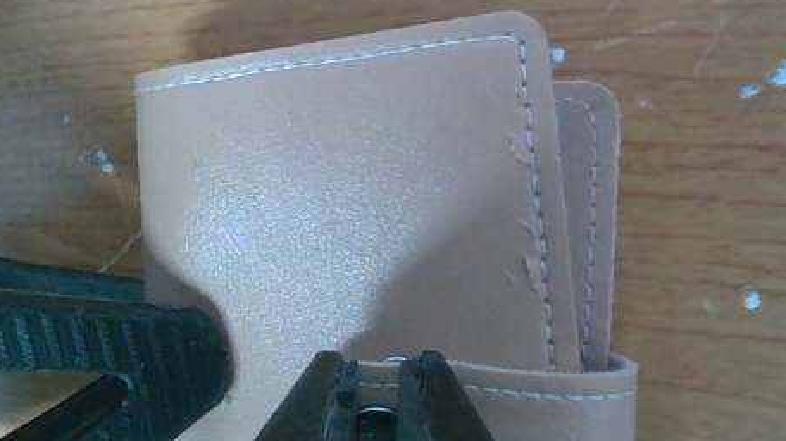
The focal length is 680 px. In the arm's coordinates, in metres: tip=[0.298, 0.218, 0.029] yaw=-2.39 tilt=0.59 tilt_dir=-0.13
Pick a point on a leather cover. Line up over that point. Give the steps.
Leather cover: at (369, 197)
Going straight down, the gripper lands at: (385, 379)
Offset right in the image ≈ -0.003 m
Offset up in the image ≈ 0.026 m
Image right, in the arm's axes = (cos(yaw), sin(yaw)) = (cos(-2.39), sin(-2.39)) = (-0.731, -0.683)
Image up, in the arm's axes = (-sin(yaw), cos(yaw)) = (0.683, -0.731)
Move = offset right × image right + offset up × image up = -0.003 × (-0.731, -0.683) + 0.026 × (0.683, -0.731) = (0.020, -0.017) m
Target = tip + move = (0.298, 0.218) + (0.020, -0.017) = (0.318, 0.201) m
Distance to move = √(0.020² + (-0.017)²) = 0.026 m
Already lined up (within 0.02 m)? 0.026 ≥ 0.02, so no
